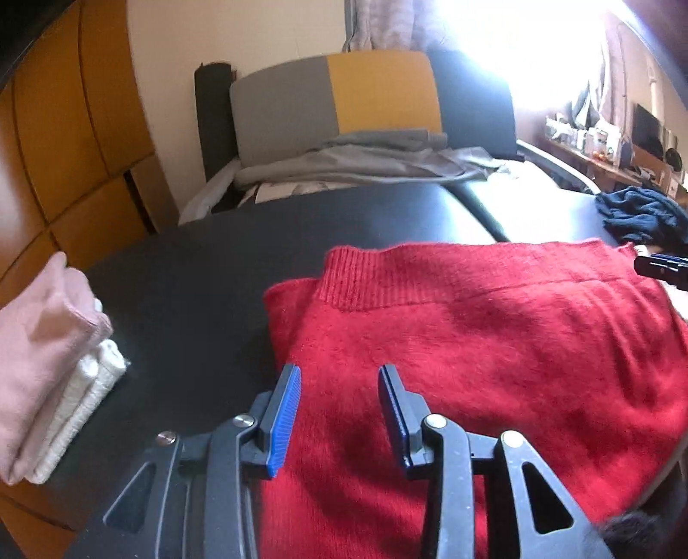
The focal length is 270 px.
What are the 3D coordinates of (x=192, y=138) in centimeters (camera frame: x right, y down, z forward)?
(-71.0, -78.2, 96.7)

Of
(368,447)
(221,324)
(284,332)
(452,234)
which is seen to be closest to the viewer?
(368,447)

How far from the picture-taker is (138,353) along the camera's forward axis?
217 millimetres

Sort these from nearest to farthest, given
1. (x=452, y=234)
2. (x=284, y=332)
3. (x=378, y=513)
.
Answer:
1. (x=378, y=513)
2. (x=284, y=332)
3. (x=452, y=234)

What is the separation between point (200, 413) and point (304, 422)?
97mm

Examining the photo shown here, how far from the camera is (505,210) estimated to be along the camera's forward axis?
0.326 metres

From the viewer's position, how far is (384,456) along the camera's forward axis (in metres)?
0.111

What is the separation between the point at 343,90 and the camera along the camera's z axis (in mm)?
712

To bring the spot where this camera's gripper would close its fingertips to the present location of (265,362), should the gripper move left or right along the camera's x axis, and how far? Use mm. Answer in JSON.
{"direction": "left", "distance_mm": 57}

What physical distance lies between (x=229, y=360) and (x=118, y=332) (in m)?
0.193

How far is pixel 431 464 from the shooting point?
0.062m

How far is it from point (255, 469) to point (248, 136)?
3.364ft

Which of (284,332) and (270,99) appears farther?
(270,99)

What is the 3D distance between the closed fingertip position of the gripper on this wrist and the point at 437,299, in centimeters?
8.1

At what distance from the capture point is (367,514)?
0.092m

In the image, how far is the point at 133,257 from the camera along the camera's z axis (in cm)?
38.8

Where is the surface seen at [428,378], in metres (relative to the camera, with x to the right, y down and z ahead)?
(0.048, 0.042, 0.131)

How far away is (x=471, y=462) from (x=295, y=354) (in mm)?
115

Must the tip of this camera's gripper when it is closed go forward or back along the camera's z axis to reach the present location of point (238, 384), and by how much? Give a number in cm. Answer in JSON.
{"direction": "forward", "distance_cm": 5.3}

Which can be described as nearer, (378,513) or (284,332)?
(378,513)

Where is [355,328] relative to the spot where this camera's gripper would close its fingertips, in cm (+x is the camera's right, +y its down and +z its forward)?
(1.1, -1.6, 3.3)

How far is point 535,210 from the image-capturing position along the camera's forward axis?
32.7 centimetres

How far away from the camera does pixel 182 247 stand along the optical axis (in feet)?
1.202

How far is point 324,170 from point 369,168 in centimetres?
12.6

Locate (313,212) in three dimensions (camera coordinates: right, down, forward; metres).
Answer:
(-0.037, -0.126, 0.372)

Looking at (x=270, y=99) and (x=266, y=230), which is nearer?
(x=266, y=230)

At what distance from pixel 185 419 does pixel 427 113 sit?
1.053 meters
